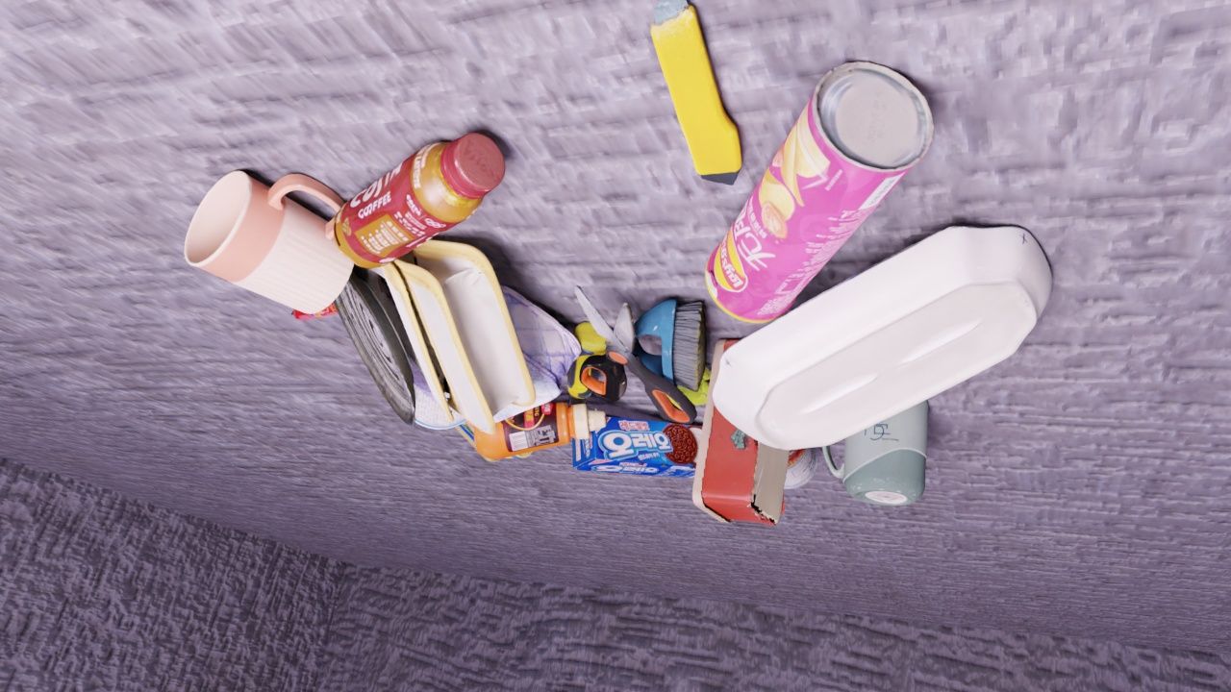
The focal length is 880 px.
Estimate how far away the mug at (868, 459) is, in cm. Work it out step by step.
Edge pixels: (822, 453), (926, 453)
True size ≈ 11.1 cm
Size in the image = 926 - 822 = 104 px
Depth = focal length × true size / size in the image = 880 × 11.1 / 104 = 93.9 cm
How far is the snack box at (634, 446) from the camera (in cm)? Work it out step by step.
Edge pixels: (571, 442), (696, 452)
True size ≈ 15.5 cm
Size in the image = √((696 - 571)² + (452 - 442)²) = 125 px
Depth = focal length × true size / size in the image = 880 × 15.5 / 125 = 109.1 cm
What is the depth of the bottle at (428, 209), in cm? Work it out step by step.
Edge pixels: (342, 251), (497, 144)
True size ≈ 13.7 cm
Size in the image = √((497 - 342)² + (251 - 144)²) = 188 px
Depth = focal length × true size / size in the image = 880 × 13.7 / 188 = 64.1 cm
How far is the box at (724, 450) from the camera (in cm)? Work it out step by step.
Edge pixels: (736, 340), (713, 518)
True size ≈ 17.1 cm
Size in the image = √((736 - 713)² + (518 - 340)²) = 179 px
Depth = focal length × true size / size in the image = 880 × 17.1 / 179 = 84.1 cm
